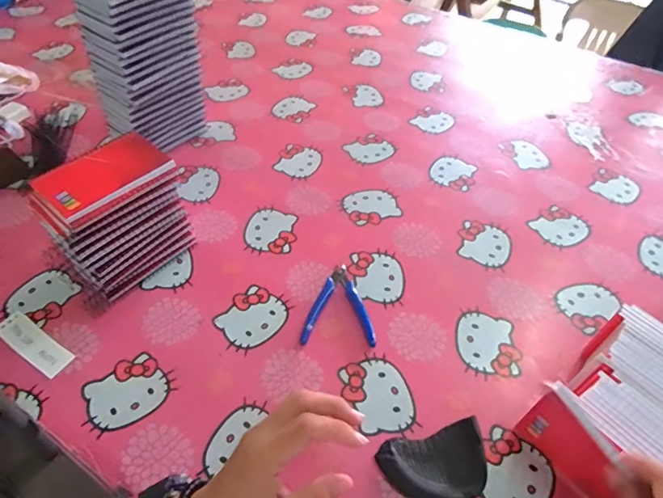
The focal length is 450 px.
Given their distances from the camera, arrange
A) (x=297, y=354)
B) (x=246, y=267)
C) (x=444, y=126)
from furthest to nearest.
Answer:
(x=444, y=126)
(x=246, y=267)
(x=297, y=354)

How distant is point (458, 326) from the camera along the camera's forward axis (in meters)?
0.54

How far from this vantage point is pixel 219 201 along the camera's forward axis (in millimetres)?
671

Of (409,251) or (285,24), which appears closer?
(409,251)

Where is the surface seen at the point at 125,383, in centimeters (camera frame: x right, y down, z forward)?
(-22.1, 14.5, 48.5)

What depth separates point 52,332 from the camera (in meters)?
0.52

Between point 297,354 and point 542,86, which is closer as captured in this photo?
point 297,354

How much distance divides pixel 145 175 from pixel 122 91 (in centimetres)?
21.3

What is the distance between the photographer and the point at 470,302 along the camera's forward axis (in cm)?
56.6

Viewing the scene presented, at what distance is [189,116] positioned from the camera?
2.448 ft

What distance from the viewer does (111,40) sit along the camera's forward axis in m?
0.59

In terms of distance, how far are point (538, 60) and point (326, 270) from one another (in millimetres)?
803

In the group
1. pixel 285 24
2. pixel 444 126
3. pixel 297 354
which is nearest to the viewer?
pixel 297 354

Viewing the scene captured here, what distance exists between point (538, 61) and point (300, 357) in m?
0.92

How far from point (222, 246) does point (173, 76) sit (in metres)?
0.28

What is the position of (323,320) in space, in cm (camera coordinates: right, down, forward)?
(-0.9, 8.5, 53.9)

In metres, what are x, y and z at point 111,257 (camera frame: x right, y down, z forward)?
(-0.251, 0.010, 0.515)

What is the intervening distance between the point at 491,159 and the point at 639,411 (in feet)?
1.53

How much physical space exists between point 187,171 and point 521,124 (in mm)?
602

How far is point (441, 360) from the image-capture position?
0.51 metres

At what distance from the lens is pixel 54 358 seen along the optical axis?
501 millimetres

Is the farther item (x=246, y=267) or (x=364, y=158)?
(x=364, y=158)

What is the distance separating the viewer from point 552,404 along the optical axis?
1.502 ft
